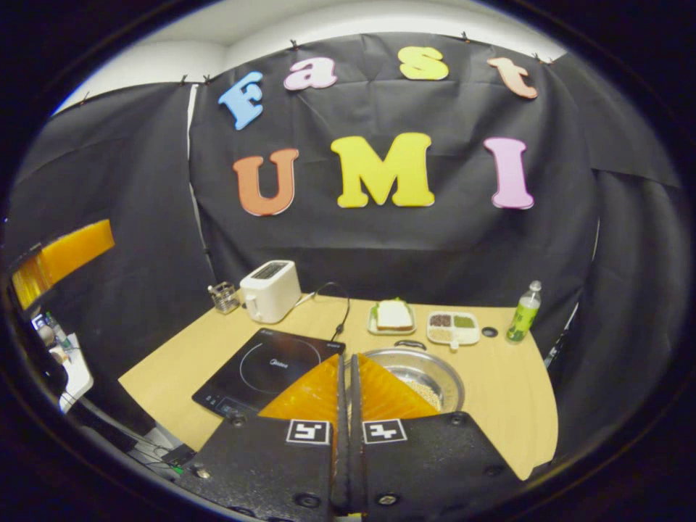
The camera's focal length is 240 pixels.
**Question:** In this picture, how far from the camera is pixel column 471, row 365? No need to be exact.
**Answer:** ~0.49 m

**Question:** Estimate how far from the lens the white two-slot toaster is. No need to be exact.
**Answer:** ~0.70 m

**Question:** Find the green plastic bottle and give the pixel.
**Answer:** column 523, row 313

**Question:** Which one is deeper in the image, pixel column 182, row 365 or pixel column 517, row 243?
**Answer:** Pixel column 517, row 243

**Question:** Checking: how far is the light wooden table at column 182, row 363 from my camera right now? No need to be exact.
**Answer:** ~0.49 m

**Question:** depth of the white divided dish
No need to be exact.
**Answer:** ~0.64 m

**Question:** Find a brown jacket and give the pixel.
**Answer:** Not found

